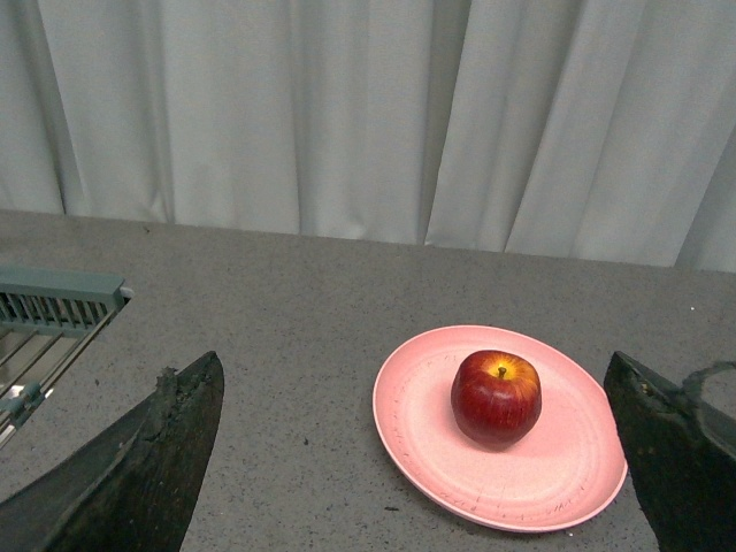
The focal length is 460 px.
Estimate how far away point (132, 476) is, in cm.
6.7
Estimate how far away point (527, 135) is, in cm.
63.5
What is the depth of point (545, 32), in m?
0.566
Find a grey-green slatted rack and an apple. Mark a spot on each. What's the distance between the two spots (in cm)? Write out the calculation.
Grey-green slatted rack: pixel (52, 301), depth ≈ 61.3 cm
Apple: pixel (495, 397), depth ≈ 37.0 cm
Offset in the image plane ≈ 53.2 cm
Depth offset = 61.3 − 37.0 = 24.3 cm
Straight-line distance = √(offset in the image plane² + depth offset²) = √(53.2² + 24.3²) = 58.5 cm
